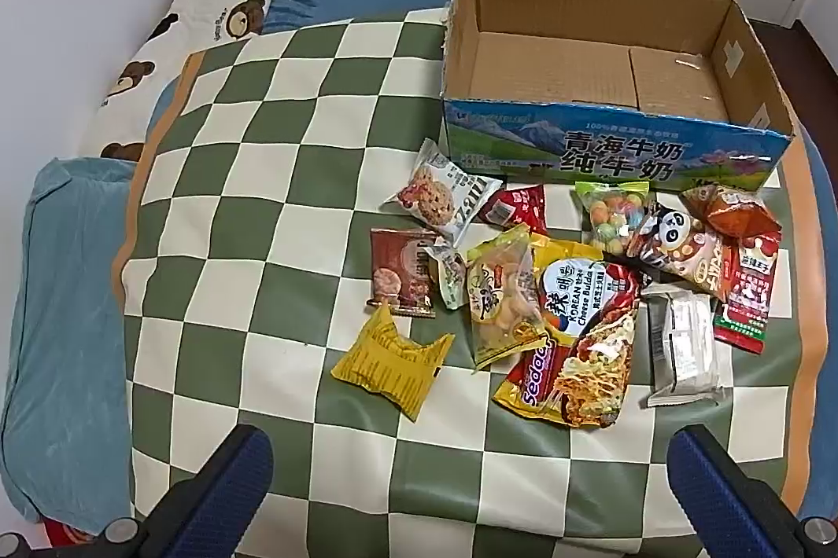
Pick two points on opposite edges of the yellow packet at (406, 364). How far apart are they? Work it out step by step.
True span ≈ 7.8 cm
Endpoints: (355, 339), (435, 379)
Span in pixels = √((435 - 355)² + (379 - 339)²) = 89 px
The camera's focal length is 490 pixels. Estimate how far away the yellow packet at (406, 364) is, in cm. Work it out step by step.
Distance from the camera = focal length · true span / span in pixels = 490 · 7.8 / 89 = 42.9 cm
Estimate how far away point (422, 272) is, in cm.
44.1
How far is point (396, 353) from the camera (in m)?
0.414
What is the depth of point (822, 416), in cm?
44.7
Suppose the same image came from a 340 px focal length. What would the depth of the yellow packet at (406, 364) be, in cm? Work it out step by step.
Distance from the camera = focal length · true span / span in pixels = 340 · 7.8 / 89 = 29.8 cm
